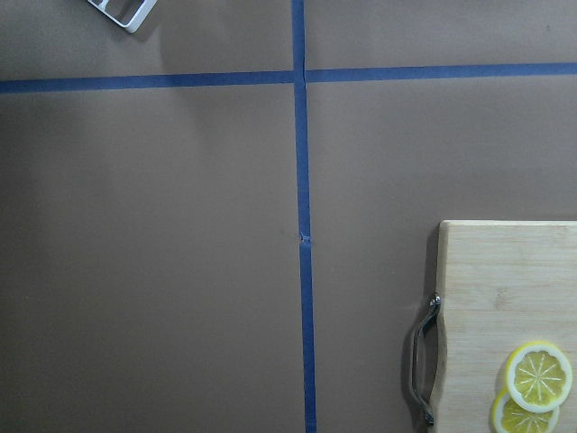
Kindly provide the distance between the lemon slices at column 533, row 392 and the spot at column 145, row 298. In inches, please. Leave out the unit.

13.2

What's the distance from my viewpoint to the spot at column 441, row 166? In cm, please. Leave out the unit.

35.0

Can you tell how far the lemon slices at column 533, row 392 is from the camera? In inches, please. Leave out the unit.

13.7

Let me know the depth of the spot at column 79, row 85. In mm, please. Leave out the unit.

338

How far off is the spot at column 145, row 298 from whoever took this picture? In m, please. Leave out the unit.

0.357

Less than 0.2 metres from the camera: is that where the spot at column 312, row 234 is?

nope

